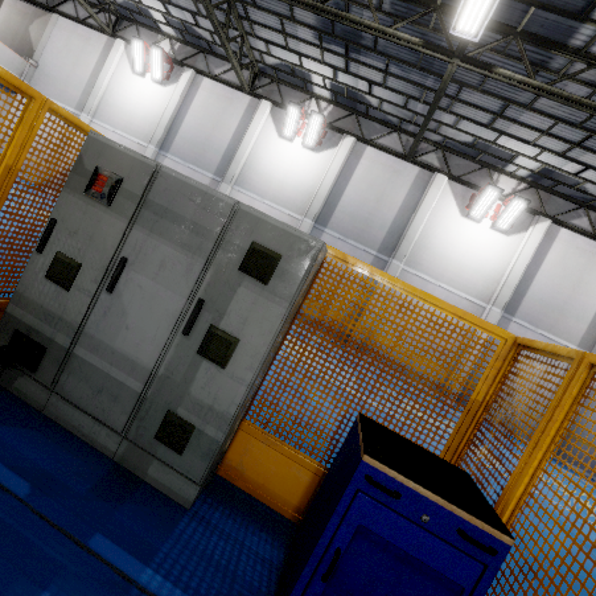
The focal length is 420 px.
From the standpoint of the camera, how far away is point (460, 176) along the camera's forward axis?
17.4 m

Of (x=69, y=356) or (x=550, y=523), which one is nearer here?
(x=69, y=356)

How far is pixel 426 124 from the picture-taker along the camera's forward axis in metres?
13.8

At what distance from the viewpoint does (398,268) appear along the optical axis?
17468 mm

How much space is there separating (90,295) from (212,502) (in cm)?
189

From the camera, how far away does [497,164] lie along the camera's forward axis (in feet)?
56.0

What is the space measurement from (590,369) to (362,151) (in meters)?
16.7

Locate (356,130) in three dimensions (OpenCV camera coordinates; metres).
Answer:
(2.38, -7.16, 17.86)

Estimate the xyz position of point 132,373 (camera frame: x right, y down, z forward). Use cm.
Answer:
(-127, 56, 314)

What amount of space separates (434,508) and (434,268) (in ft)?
53.0

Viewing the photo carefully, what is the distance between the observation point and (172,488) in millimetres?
3143

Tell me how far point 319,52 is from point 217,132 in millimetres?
5952

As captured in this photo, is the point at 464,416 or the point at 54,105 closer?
the point at 54,105

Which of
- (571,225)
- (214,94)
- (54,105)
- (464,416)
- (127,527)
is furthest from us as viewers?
(214,94)

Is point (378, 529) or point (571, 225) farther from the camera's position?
point (571, 225)

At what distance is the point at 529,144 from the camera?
14.5 metres

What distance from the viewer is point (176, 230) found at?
310 centimetres

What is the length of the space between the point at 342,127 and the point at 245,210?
16440mm

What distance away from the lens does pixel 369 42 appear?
42.0ft

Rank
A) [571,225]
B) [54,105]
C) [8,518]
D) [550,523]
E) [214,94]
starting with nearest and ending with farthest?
1. [8,518]
2. [54,105]
3. [550,523]
4. [571,225]
5. [214,94]

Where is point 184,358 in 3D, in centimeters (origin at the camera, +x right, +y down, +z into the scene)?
(-86, 44, 310)

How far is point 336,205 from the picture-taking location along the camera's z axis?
17.9 meters

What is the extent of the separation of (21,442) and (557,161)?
56.0ft
